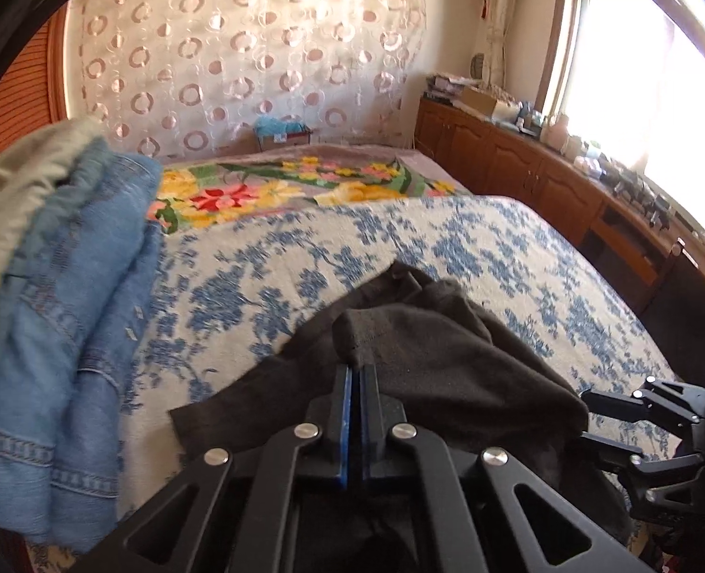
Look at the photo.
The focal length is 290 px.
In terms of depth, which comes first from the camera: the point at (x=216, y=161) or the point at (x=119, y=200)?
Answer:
The point at (x=119, y=200).
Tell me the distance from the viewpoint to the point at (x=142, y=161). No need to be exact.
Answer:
175 mm.
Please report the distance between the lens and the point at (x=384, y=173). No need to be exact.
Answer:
1111 mm.
